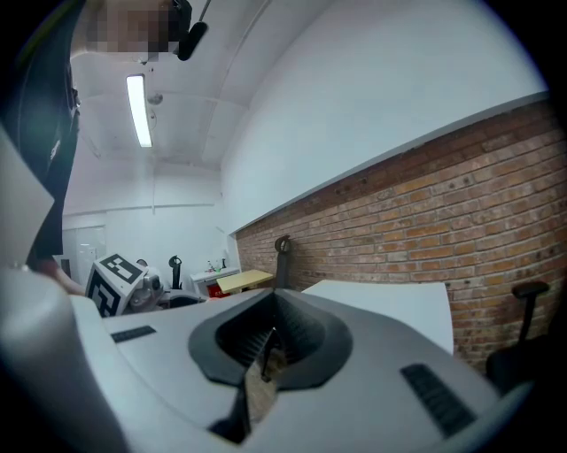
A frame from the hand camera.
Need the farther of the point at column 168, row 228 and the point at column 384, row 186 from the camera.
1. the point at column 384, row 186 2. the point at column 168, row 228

2

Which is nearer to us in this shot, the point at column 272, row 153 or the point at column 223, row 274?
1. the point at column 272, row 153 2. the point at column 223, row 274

1

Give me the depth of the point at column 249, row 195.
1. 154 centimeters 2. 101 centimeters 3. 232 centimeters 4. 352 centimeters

1

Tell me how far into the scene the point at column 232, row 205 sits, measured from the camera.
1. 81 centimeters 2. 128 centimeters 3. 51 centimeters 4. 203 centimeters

4

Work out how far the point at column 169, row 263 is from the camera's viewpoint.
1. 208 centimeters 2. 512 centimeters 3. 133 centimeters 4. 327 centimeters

3

